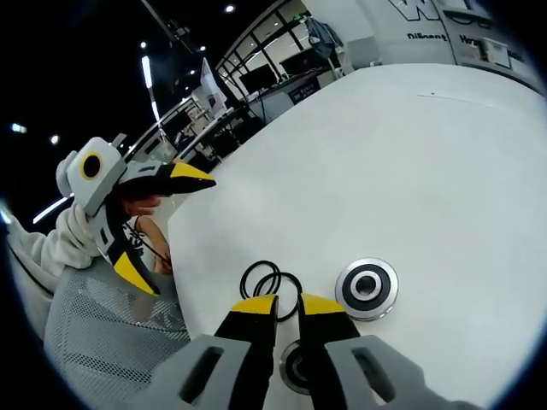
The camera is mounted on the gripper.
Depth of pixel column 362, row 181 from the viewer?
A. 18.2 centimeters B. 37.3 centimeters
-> A. 18.2 centimeters
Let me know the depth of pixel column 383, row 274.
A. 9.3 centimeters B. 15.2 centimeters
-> A. 9.3 centimeters
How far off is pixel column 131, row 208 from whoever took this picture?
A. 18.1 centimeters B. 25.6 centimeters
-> A. 18.1 centimeters
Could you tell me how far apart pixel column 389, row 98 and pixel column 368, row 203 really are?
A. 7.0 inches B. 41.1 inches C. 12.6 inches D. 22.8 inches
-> C. 12.6 inches
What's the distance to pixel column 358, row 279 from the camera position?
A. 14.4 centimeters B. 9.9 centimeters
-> B. 9.9 centimeters
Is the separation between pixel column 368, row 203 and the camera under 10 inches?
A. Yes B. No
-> A. Yes
